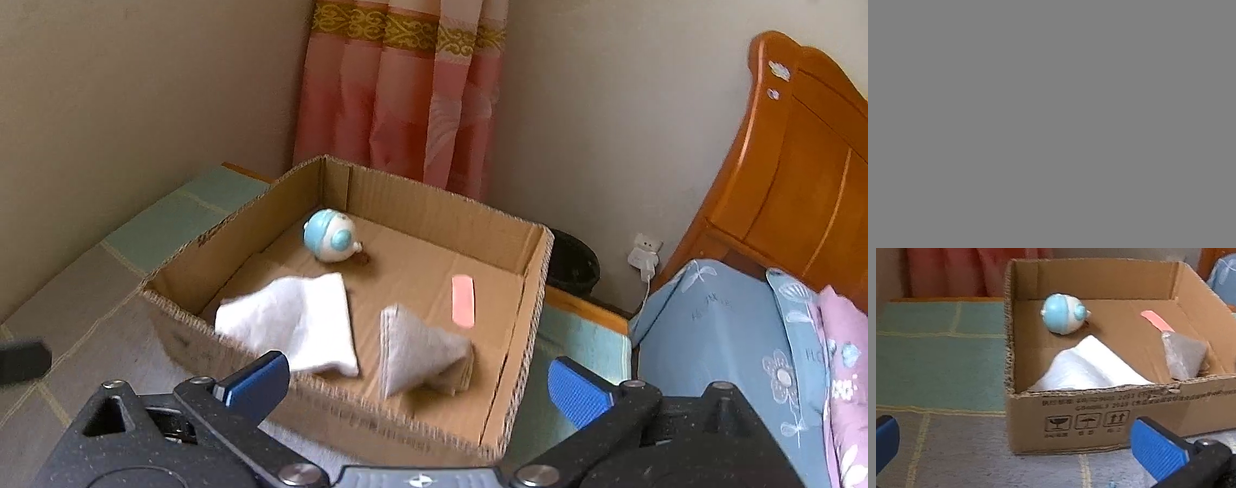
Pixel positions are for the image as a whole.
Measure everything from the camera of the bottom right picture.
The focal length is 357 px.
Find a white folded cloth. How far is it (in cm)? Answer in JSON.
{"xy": [1087, 370], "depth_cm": 33.4}
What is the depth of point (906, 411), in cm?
34.0
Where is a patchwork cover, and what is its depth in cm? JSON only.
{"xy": [943, 444], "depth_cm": 30.8}
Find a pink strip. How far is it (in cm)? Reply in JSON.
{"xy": [1158, 320], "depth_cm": 44.3}
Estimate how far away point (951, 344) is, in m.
0.427
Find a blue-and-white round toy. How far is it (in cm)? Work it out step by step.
Position in the image: (1063, 313)
Edge pixels: (1047, 297), (1077, 330)
Size in pixels = sqrt((1077 - 1047)**2 + (330 - 297)**2) = 45 px
Real size ~ 5.0 cm
Distance = focal length * real size / size in pixels = 357 * 5.0 / 45 = 39.7 cm
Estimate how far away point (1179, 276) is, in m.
0.471
